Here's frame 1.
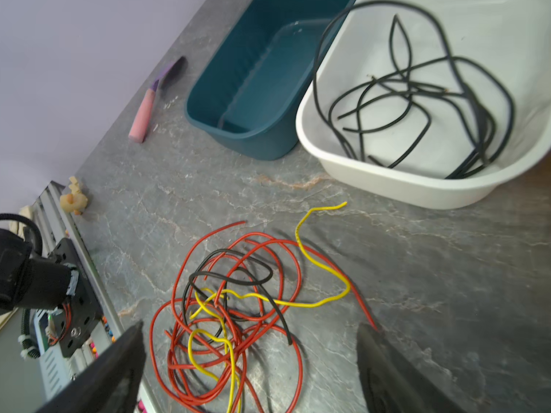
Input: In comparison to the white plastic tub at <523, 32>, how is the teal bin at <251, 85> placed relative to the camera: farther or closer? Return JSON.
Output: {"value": "farther"}
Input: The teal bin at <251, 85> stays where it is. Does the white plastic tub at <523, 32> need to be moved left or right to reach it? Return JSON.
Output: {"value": "left"}
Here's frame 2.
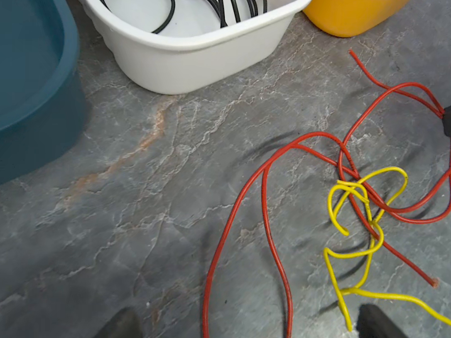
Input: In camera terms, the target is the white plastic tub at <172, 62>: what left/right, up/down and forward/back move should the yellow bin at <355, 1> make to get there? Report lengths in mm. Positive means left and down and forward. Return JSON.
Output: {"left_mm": 137, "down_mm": 71, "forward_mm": -68}
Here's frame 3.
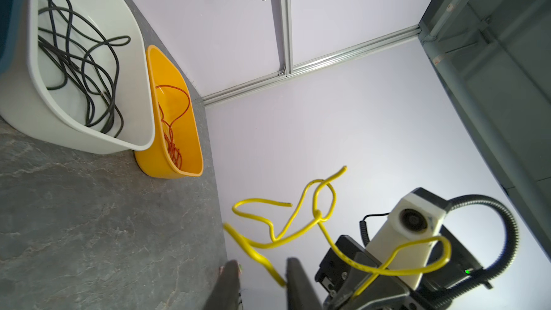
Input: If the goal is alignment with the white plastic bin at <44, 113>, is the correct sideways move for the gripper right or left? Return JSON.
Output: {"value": "left"}
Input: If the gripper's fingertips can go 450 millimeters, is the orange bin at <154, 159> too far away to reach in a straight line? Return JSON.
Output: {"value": false}
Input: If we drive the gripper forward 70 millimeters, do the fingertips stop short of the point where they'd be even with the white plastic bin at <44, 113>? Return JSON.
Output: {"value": true}
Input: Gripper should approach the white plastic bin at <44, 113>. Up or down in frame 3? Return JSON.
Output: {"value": "up"}
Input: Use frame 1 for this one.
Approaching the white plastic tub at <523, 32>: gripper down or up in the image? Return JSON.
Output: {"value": "up"}
